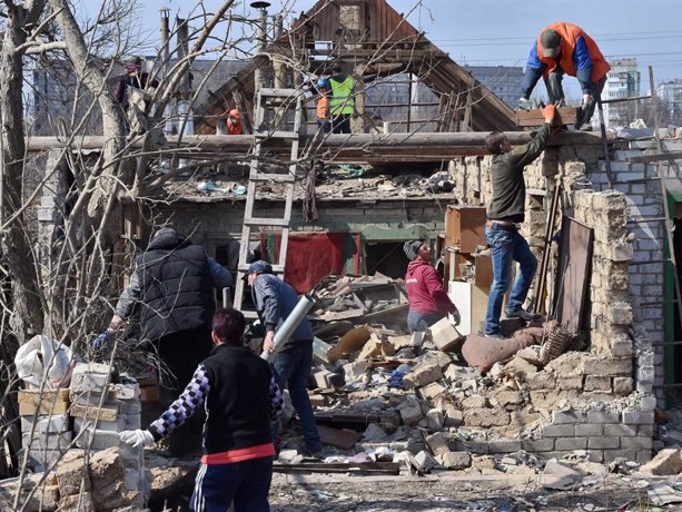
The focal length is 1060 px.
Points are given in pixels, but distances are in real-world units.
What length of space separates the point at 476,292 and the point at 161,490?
18.6ft

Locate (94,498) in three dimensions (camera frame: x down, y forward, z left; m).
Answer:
(1.44, 6.35, 1.47)

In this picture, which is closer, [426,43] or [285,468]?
[285,468]

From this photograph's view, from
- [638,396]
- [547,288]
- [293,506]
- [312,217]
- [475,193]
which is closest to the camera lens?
[293,506]

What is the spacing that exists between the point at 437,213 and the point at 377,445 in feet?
33.5

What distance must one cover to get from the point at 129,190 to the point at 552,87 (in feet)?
17.7

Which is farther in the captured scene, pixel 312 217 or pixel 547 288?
pixel 312 217

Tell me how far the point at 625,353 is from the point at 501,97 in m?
15.9

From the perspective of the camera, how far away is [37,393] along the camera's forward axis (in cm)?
665

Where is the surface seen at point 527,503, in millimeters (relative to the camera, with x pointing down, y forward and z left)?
(1894, 8133, -1430)

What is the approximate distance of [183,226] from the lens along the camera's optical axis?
1931cm

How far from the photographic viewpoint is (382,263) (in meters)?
20.5

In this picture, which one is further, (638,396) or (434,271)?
(434,271)

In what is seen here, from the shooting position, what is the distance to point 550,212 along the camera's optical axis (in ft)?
38.3

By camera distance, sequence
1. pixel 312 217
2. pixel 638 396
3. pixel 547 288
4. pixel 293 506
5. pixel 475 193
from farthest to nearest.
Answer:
1. pixel 312 217
2. pixel 475 193
3. pixel 547 288
4. pixel 638 396
5. pixel 293 506

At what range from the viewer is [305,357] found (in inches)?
357

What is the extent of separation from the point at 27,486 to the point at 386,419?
428 centimetres

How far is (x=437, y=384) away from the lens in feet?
34.3

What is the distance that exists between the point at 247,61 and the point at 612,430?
470 cm

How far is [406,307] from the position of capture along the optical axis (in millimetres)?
14807

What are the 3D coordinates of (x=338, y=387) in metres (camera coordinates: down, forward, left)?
(1.36, 11.01, 0.02)

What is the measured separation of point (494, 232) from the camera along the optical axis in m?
10.8

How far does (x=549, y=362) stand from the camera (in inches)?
398
